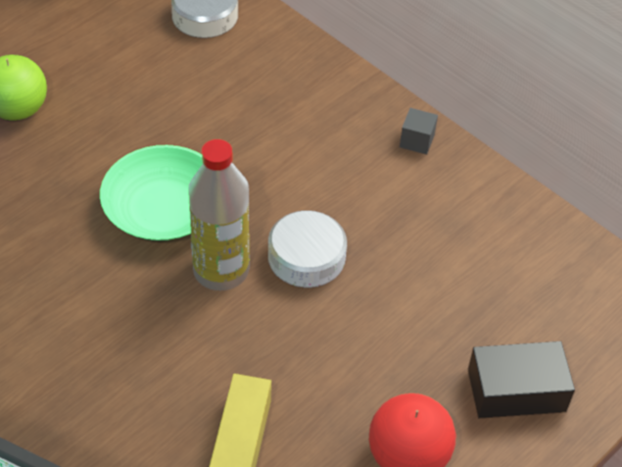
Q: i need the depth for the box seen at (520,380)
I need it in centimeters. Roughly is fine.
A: 120
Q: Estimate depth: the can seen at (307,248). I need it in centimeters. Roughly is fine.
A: 130
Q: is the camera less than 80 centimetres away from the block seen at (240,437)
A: no
